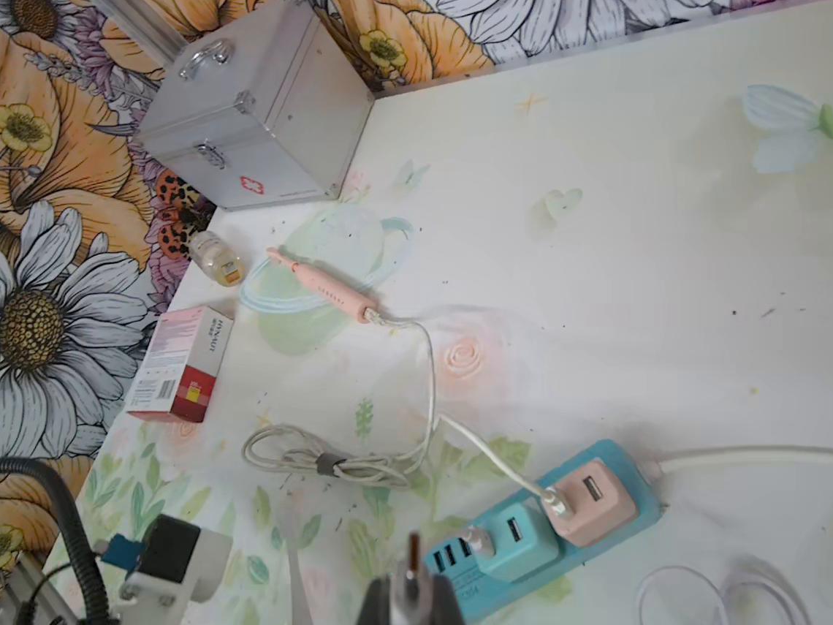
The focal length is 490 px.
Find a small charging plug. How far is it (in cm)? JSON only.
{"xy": [603, 506], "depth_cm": 26.3}
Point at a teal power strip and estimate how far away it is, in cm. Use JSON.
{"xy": [481, 591], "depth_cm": 32.2}
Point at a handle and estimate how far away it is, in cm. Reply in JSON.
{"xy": [218, 52], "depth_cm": 60.1}
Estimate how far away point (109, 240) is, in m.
0.744
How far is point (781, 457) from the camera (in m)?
0.289
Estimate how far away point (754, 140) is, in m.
0.375
